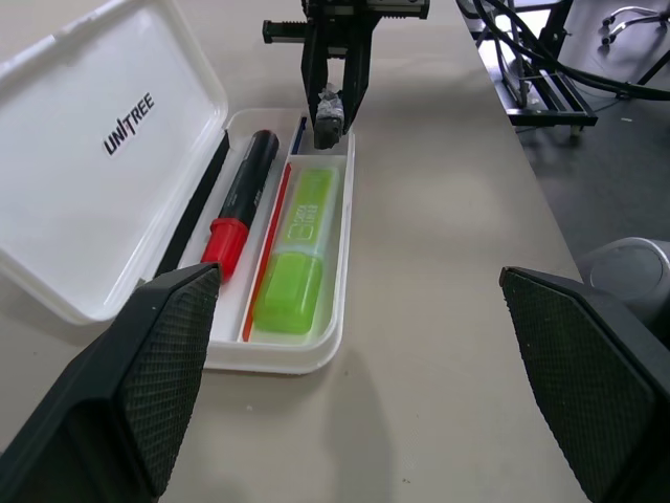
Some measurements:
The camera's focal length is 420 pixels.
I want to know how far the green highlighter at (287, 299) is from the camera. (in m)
Approx. 0.169 metres
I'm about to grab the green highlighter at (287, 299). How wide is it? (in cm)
Approx. 2.3 centimetres
